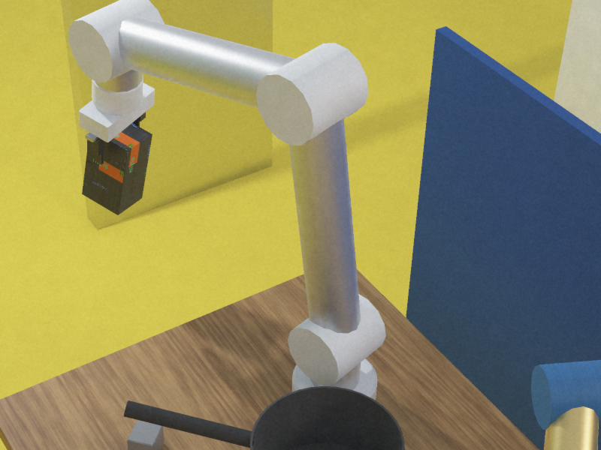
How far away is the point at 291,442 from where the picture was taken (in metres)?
1.64

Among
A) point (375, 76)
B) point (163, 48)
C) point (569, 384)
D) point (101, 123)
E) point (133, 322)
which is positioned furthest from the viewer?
point (375, 76)

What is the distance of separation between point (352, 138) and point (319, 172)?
2.23 m

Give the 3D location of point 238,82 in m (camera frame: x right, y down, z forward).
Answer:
(-0.078, -0.180, 1.488)

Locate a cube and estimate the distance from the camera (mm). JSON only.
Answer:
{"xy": [146, 436], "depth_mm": 1620}

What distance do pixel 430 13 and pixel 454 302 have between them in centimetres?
246.2

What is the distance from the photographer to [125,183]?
1.84 m

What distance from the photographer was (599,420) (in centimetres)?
113.5

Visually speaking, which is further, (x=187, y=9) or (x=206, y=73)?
(x=187, y=9)

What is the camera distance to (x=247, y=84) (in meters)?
1.48

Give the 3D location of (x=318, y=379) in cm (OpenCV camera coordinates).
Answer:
(2.6, 21.8, 165.7)

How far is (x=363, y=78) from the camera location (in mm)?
1448

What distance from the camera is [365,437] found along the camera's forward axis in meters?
1.63

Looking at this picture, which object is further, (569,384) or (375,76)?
(375,76)

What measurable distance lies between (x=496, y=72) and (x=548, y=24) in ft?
8.76

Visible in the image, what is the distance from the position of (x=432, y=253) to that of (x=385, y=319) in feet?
0.74

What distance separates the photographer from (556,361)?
183.5 cm

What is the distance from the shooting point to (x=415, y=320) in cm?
217.6
